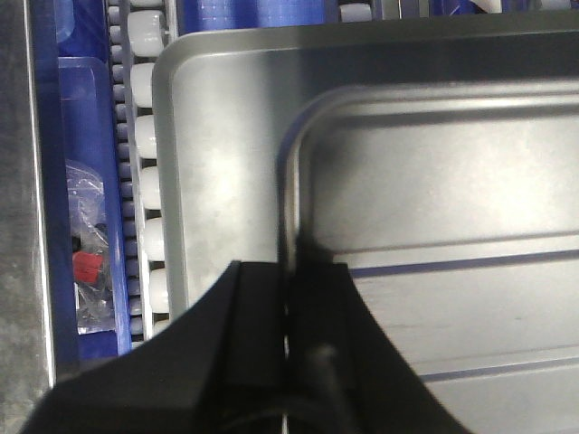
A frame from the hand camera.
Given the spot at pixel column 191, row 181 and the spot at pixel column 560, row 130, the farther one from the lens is the spot at pixel column 191, row 181.
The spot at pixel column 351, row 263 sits 0.14 m from the camera.
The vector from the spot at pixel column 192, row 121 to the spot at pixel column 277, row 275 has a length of 0.20 m.
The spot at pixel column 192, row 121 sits 0.29 m from the camera.
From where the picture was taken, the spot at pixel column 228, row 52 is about 0.30 m away.
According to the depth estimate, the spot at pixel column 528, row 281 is 0.15 m from the camera.
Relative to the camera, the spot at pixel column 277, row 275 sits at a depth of 0.11 m.
